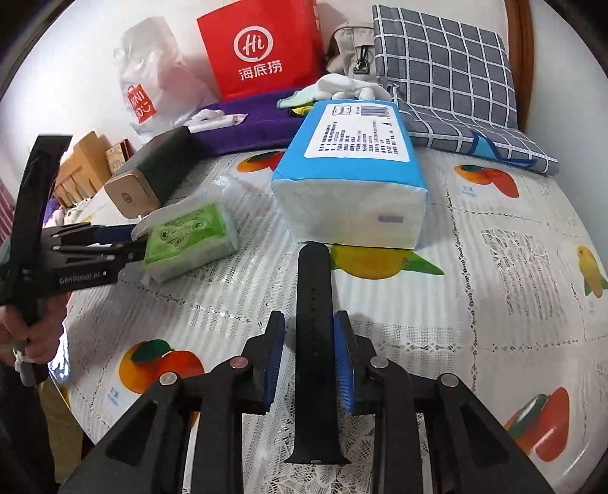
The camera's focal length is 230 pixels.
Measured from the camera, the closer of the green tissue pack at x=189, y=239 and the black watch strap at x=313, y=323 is the black watch strap.
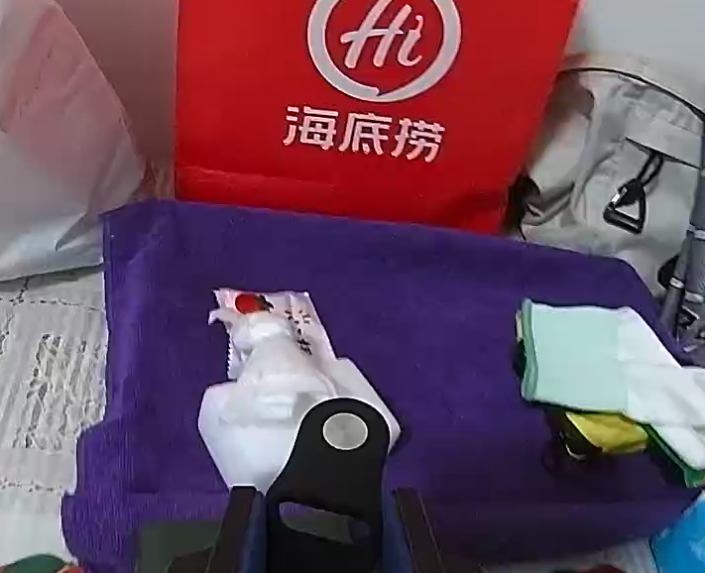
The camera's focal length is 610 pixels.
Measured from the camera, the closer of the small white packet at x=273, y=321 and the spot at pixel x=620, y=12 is the small white packet at x=273, y=321.
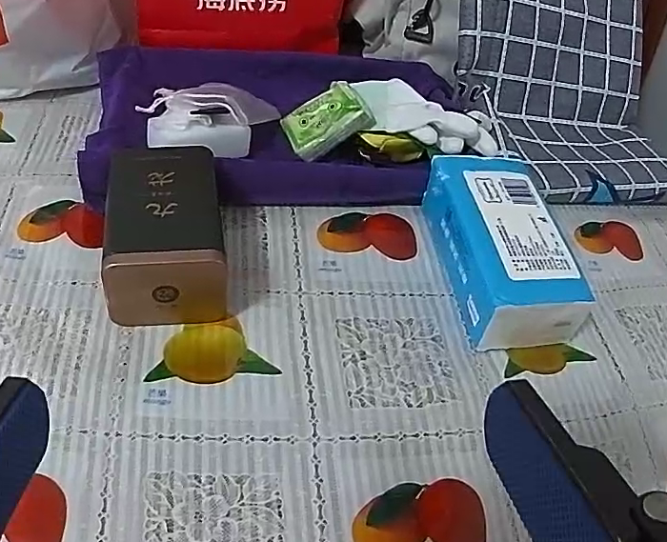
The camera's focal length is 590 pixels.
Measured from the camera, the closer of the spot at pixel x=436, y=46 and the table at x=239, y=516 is the table at x=239, y=516.
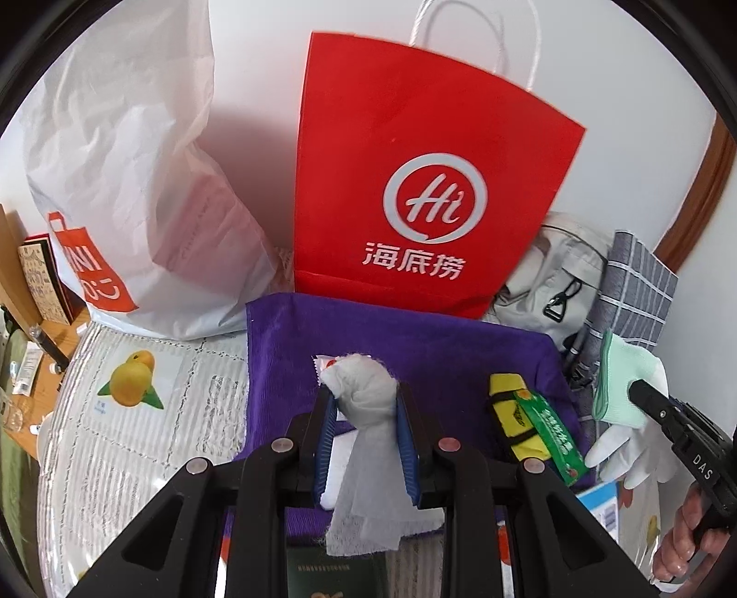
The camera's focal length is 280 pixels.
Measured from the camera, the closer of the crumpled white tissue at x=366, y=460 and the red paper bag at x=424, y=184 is the crumpled white tissue.
